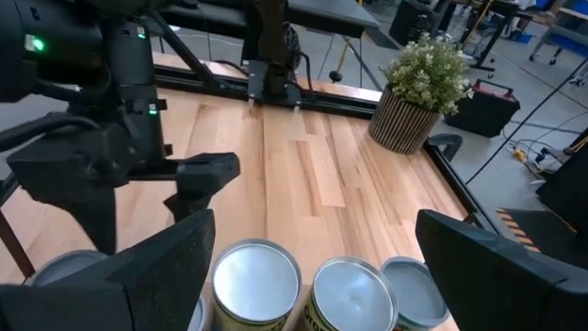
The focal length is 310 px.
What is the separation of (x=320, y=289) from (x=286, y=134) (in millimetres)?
444

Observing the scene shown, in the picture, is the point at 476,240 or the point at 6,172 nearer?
the point at 476,240

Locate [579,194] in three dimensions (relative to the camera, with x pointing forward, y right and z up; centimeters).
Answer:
(199.5, 187.3, -19.1)

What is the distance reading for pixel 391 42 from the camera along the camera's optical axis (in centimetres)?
440.2

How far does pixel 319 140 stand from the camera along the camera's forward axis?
656 mm

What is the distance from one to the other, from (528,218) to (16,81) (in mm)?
2590

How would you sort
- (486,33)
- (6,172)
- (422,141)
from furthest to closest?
(486,33) → (422,141) → (6,172)

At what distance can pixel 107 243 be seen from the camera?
0.275 meters

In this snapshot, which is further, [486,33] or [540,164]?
[486,33]

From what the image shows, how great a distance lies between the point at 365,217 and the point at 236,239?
218 mm

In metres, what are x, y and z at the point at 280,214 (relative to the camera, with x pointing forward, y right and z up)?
(0.470, -0.021, -0.075)

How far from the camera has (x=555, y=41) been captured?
5.055 meters

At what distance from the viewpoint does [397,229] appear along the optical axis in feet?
1.648

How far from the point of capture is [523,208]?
2.154 m

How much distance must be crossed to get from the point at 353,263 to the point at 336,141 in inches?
17.08

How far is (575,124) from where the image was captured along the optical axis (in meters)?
3.471

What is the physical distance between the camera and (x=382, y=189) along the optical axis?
577 millimetres

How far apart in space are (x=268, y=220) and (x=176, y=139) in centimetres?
23.6

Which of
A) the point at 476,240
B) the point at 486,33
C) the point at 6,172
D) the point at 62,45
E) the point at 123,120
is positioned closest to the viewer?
the point at 476,240

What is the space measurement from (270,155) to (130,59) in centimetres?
36.1

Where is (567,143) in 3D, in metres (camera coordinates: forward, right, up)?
(3.107, 2.789, 0.221)

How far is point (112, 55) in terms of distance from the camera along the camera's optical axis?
223mm

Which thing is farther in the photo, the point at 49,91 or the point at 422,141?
the point at 422,141
